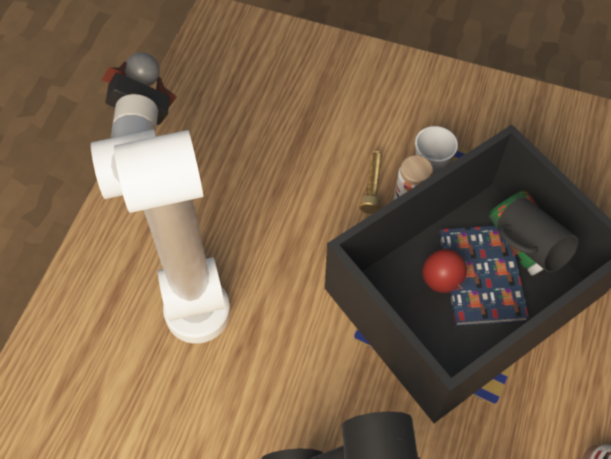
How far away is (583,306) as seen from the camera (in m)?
1.404

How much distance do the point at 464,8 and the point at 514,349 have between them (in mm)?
1944

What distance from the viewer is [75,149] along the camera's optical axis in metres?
2.645

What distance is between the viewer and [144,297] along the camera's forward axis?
145.9 centimetres

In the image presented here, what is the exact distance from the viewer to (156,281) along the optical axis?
147.4cm

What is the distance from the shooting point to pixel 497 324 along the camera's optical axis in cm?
143.1

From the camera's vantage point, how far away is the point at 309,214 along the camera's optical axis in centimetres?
154.3

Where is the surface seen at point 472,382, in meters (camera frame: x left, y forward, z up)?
(-0.256, 1.269, -0.234)

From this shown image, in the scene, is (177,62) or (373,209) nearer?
(373,209)

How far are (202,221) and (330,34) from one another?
1.704ft

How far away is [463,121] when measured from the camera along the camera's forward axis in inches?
64.95

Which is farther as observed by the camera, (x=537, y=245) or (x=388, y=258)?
(x=388, y=258)

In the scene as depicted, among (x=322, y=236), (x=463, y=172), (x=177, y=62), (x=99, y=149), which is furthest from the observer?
(x=177, y=62)

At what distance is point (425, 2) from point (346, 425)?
2254mm

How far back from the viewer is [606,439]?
1.340 meters

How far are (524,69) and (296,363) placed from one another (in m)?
1.780

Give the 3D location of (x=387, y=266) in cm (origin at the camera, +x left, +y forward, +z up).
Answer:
(-14.8, 148.5, -6.7)
